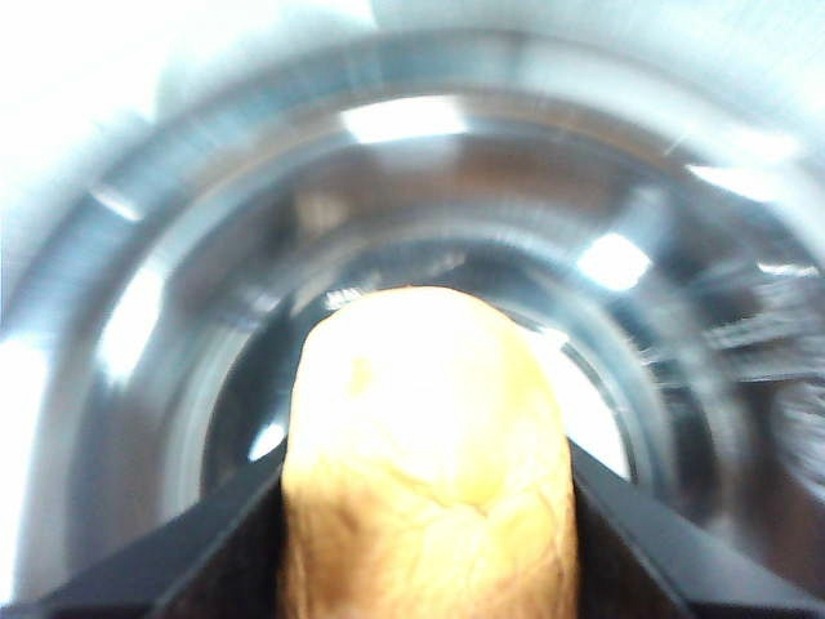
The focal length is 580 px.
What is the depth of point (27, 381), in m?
0.148
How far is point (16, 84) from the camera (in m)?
0.295
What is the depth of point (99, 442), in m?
0.161
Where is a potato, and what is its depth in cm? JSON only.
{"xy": [428, 486], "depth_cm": 7.9}
